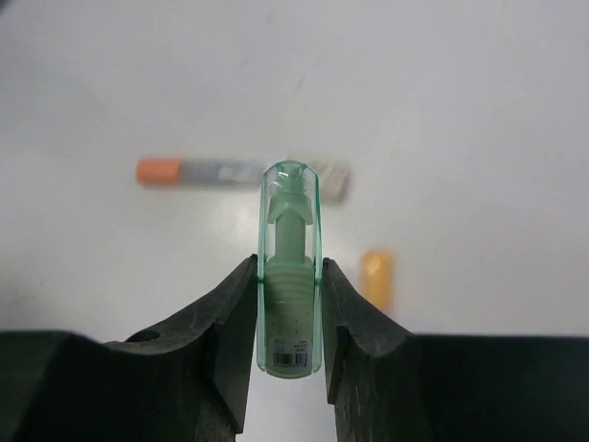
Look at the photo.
The nearer to the camera, of the spot at pixel (192, 208) and the spot at pixel (185, 405), is the spot at pixel (185, 405).
Of the two, the spot at pixel (204, 430) and the spot at pixel (499, 180), the farther is the spot at pixel (499, 180).
The z-distance from the camera to the spot at pixel (523, 111) is 33.1 centimeters.
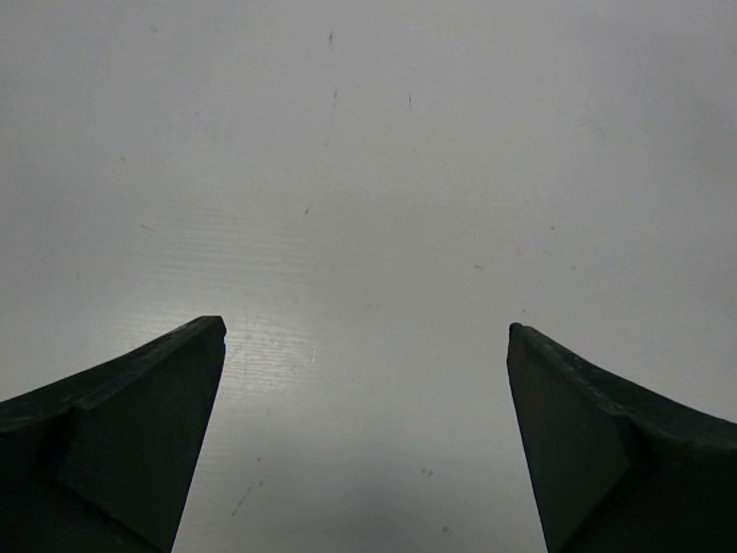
The nearer to the camera, of the spot at pixel (536, 60) and the spot at pixel (72, 85), is the spot at pixel (72, 85).
The z-distance from the camera to the spot at pixel (237, 72) is 42.3 centimeters.
